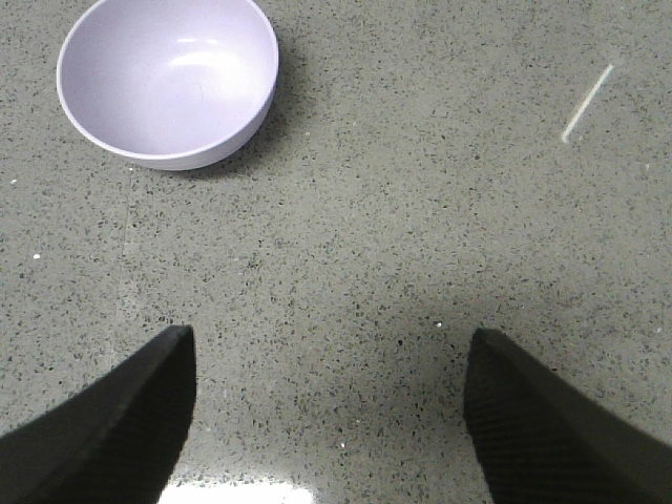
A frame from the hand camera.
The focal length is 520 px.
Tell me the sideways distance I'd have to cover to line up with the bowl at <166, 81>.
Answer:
It comes to 116 mm left.
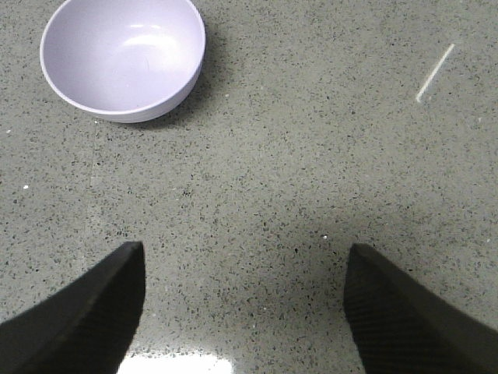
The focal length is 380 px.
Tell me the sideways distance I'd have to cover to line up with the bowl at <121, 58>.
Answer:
It comes to 117 mm left.
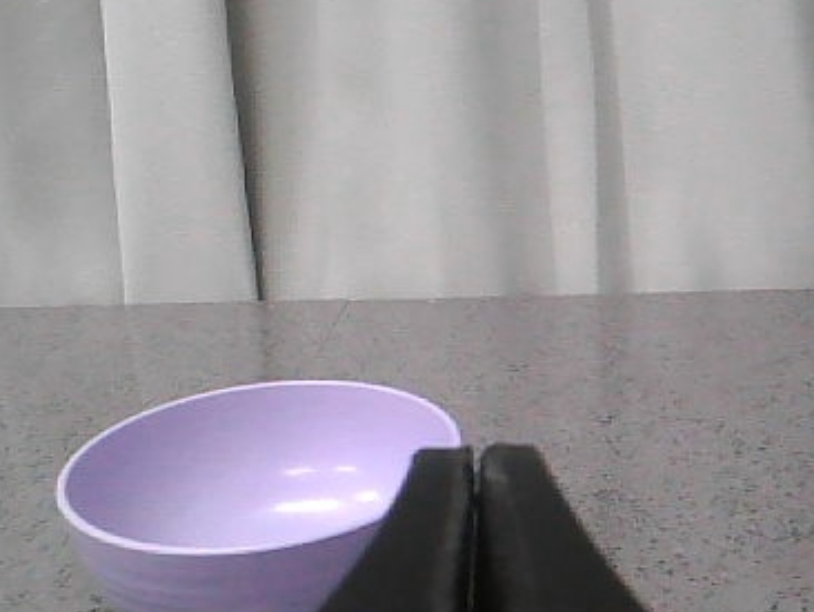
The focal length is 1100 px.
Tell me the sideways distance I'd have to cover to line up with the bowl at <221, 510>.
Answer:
It comes to 94 mm left.
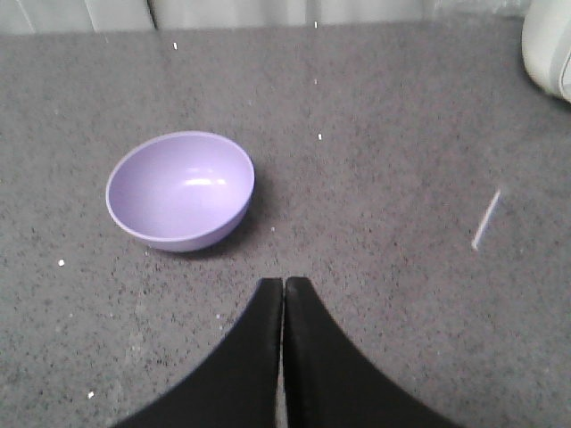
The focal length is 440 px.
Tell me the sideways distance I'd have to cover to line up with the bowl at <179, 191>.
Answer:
It comes to 104 mm left.
